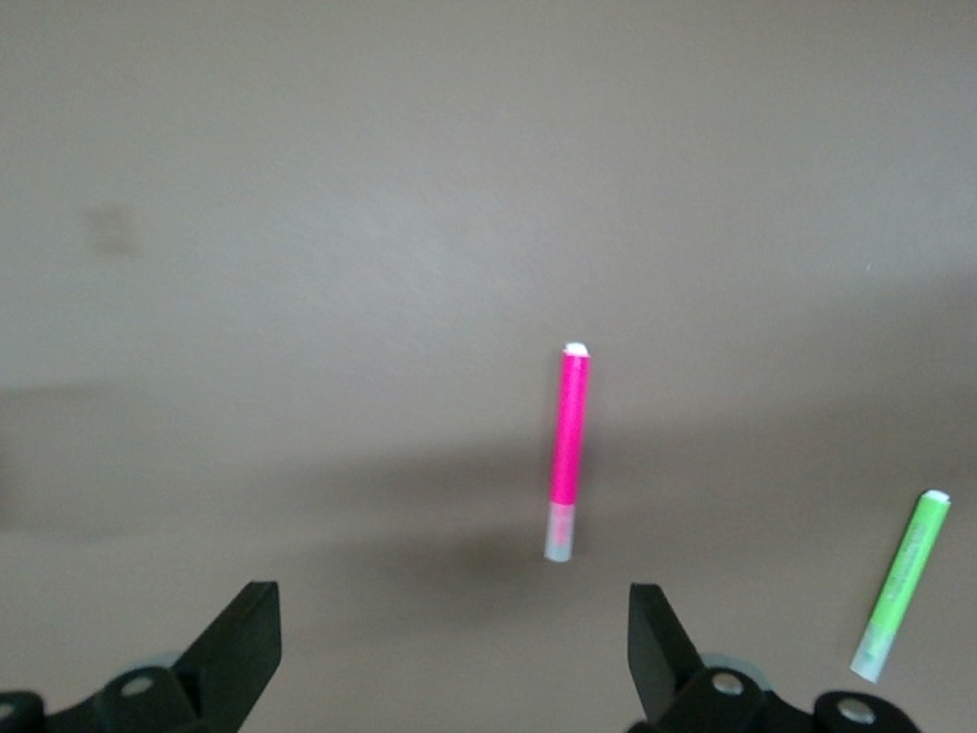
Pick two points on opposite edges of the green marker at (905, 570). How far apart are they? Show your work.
True size ≈ 13.4 cm
Opposite edges: (861, 677), (939, 490)
Size in the image = √((939 - 861)² + (677 - 490)²) = 203 px
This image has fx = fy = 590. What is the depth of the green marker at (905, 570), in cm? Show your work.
Depth = focal length × true size / size in the image = 590 × 13.4 / 203 = 38.9 cm
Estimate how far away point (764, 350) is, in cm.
37.3
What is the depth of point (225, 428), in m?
0.34
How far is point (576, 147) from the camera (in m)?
0.35
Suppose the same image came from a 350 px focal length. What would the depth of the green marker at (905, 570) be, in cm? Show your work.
Depth = focal length × true size / size in the image = 350 × 13.4 / 203 = 23.1 cm
